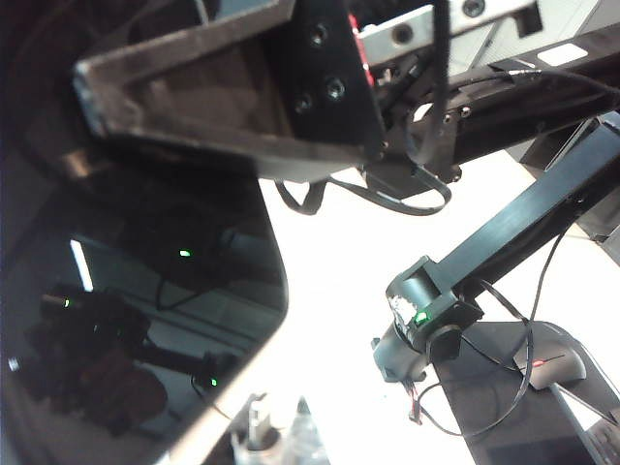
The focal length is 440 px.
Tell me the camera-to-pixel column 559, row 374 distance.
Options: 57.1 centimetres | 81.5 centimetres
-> 57.1 centimetres
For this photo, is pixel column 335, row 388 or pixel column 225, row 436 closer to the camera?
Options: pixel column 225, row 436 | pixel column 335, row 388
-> pixel column 225, row 436
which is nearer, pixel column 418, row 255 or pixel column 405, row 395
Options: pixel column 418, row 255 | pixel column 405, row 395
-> pixel column 405, row 395
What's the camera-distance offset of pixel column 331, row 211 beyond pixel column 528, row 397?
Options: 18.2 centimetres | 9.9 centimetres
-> 18.2 centimetres
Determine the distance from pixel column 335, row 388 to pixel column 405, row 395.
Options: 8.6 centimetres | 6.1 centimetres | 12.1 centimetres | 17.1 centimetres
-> 8.6 centimetres
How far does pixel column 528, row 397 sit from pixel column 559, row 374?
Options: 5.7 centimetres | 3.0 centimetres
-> 5.7 centimetres
